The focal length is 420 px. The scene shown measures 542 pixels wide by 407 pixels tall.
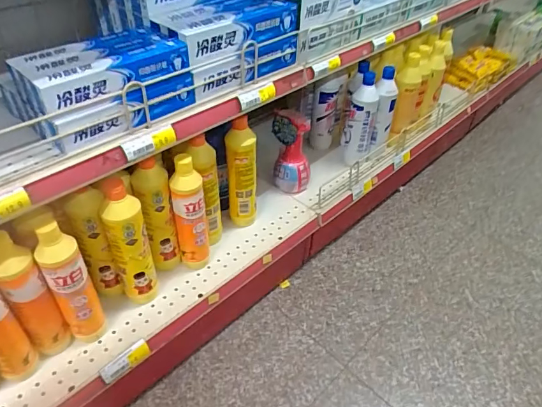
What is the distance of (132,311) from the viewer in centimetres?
72.8

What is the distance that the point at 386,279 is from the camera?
1.057 metres

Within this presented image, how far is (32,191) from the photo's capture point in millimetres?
503

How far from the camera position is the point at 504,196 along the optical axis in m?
1.365

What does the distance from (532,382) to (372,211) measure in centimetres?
56.1

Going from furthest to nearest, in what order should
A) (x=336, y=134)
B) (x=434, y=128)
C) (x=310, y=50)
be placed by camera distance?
(x=434, y=128) → (x=336, y=134) → (x=310, y=50)

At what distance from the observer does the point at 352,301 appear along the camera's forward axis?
100.1 cm

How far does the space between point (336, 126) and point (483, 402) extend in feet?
2.333

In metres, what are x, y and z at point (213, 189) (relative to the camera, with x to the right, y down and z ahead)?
(-0.104, -0.026, 0.771)

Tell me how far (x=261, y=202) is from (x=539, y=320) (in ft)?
2.349

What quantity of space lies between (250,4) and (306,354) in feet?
2.266

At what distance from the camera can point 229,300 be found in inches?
32.52

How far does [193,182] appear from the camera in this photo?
2.236ft

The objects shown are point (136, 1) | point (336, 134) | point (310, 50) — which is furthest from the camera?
point (336, 134)

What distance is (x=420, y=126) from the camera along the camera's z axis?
1207 mm

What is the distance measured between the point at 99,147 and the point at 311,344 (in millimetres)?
608

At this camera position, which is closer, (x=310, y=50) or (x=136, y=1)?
(x=136, y=1)

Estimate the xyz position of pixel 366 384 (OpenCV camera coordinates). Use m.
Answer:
(0.193, 0.364, 0.847)

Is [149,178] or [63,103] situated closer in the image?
[63,103]

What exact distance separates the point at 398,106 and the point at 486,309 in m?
0.547

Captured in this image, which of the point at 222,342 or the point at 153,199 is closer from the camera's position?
the point at 153,199

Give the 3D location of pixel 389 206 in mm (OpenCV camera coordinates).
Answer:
(361, 9, 1284)

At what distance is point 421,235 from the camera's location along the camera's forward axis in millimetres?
1192
